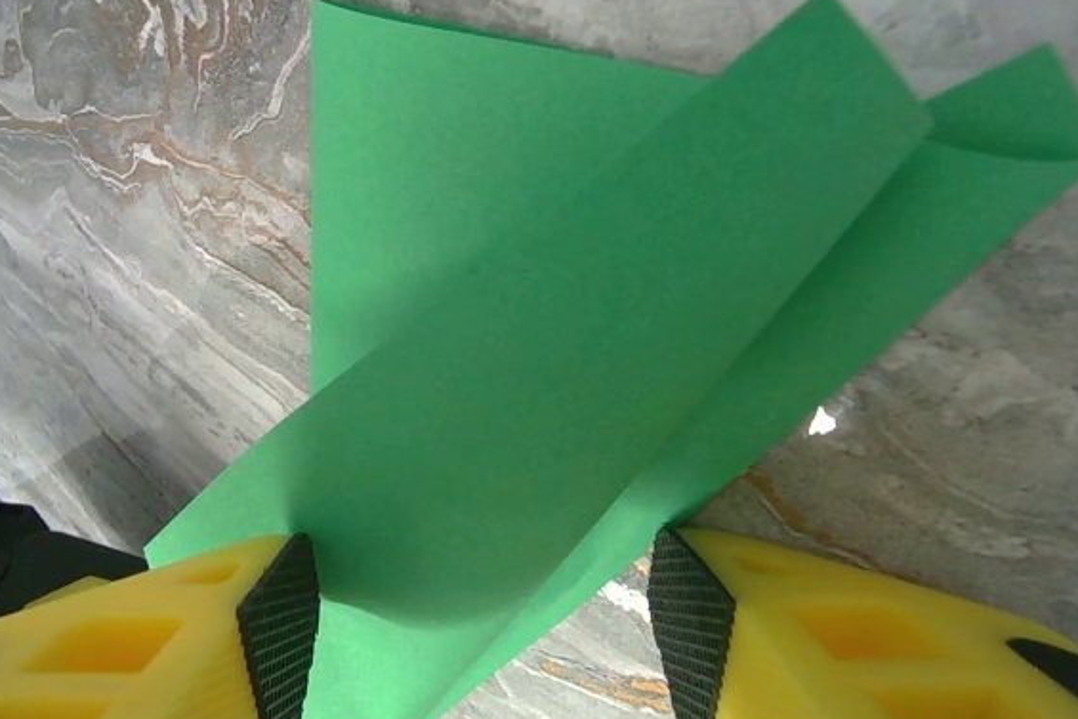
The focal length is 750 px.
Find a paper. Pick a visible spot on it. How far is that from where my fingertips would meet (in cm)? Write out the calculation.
Where the fingertips would meet: at (487, 565), depth ≈ 9.3 cm
Paper: at (483, 521), depth ≈ 8.9 cm
Forward = object depth - fingertip depth = 8.9 - 9.3 = -0.4 cm
Right of the fingertips ≈ -0.1 cm
Down from the fingertips ≈ -0.7 cm
Straight-line distance = √(forward² + right² + down²) = √((-0.4)² + (-0.1)² + (-0.7)²) = 0.8 cm
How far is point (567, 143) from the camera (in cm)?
8.1
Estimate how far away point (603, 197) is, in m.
0.073
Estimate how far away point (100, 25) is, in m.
0.129
